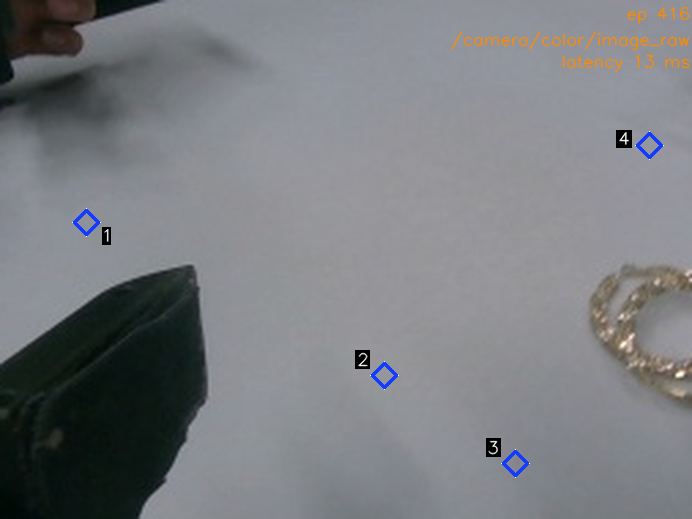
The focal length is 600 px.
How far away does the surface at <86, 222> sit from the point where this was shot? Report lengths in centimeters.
27.9 cm
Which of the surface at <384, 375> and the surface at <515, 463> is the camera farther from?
the surface at <384, 375>
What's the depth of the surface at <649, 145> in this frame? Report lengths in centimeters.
23.2 cm
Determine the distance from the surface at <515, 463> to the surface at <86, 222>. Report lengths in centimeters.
21.5 cm
